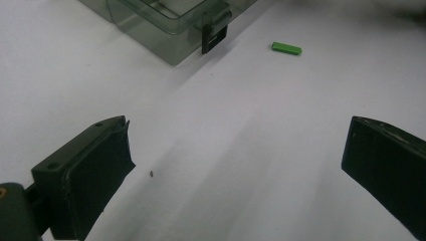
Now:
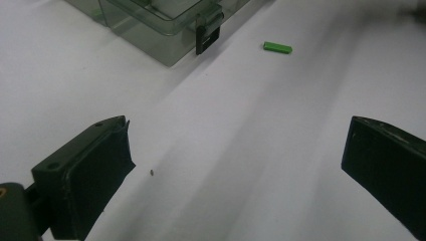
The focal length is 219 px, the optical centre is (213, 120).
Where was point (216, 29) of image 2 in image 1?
[223, 28]
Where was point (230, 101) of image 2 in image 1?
[235, 103]
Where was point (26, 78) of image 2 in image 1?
[31, 74]
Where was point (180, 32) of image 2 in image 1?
[185, 31]
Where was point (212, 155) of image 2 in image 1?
[213, 158]
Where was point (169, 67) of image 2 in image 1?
[174, 66]
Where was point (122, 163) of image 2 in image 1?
on the gripper
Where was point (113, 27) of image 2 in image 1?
[118, 24]
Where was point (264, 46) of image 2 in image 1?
[273, 47]
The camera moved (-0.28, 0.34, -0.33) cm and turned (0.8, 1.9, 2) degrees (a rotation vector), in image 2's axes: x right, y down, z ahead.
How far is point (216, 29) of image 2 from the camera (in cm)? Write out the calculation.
Match in image 1: (223, 28)
Lens distortion: small
Corrected for the turn = (223, 28) rotated by (-0.8, -1.9, -2) degrees = (213, 31)
Disparity in x = 213 - 216 = -3 px, too small to triangulate
Depth by eye: about 16.4 cm
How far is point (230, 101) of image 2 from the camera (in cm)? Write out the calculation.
Match in image 1: (235, 103)
Lens distortion: small
Corrected for the turn = (235, 103) rotated by (-0.8, -1.9, -2) degrees = (227, 105)
Disparity in y = 105 - 101 = 4 px, too small to triangulate
Depth by eye: about 15.8 cm
